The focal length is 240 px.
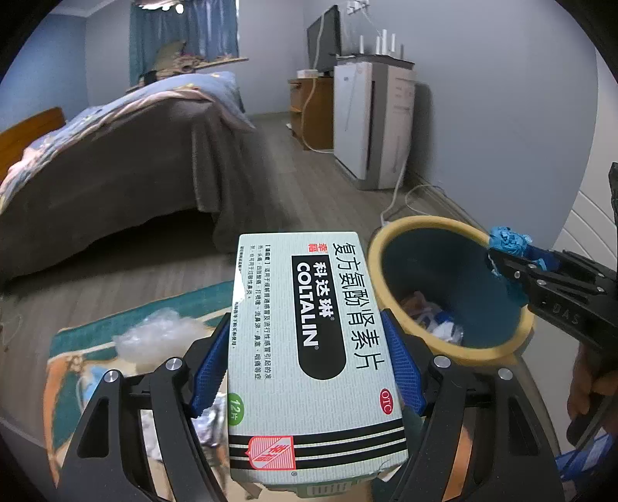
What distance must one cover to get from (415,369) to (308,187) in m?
1.020

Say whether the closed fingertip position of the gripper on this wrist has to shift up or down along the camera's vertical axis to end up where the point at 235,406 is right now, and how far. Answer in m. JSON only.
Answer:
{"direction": "down", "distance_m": 0.022}

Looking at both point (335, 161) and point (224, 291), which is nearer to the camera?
point (224, 291)

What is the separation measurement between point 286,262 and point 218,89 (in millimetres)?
707

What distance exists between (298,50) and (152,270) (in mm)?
2987

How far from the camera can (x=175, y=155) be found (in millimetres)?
528

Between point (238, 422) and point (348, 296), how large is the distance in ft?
0.242

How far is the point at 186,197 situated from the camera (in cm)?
60.4

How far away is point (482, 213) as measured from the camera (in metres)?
0.657

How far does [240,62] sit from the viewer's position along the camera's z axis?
6.860 ft

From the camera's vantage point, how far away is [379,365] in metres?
0.088

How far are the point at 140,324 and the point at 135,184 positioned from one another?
0.550 m

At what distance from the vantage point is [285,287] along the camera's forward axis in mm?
112

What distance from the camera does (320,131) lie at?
4.547 feet

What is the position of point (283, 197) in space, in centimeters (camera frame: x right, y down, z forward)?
(-10.9, -24.1, 96.6)

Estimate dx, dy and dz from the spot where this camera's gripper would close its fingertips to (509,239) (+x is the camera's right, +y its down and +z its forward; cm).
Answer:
(16.6, -4.8, 1.4)

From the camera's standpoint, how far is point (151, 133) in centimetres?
48.4

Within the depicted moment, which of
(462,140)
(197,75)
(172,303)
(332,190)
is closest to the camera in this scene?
(172,303)

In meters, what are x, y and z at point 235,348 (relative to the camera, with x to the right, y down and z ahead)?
(-0.031, 0.038, 0.090)

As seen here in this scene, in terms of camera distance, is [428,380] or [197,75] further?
[197,75]

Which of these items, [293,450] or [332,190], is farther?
[332,190]

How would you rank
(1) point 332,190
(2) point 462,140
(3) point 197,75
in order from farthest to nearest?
(1) point 332,190 → (2) point 462,140 → (3) point 197,75

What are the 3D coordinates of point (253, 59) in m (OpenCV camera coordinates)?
(-0.680, -2.378, 2.100)

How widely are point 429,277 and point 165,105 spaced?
0.768 m

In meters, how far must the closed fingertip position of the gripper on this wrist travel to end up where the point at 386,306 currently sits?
0.131

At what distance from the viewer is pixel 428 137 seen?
2.710ft

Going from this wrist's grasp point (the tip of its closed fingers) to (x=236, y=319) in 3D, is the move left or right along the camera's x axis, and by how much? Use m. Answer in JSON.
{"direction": "left", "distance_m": 0.032}
